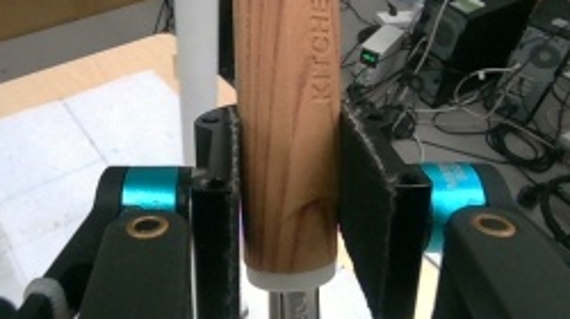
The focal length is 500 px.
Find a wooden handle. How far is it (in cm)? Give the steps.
Pixel: (283, 62)
Endpoints: (235, 75), (338, 72)
Apparent size = √((338 - 235)² + (75 - 72)²) = 103 px
Physical size ≈ 2.1 cm
Depth = focal length × physical size / apparent size = 500 × 2.1 / 103 = 10.2 cm
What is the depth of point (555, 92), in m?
1.81
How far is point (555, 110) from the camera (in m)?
1.73
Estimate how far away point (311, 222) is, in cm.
10.1
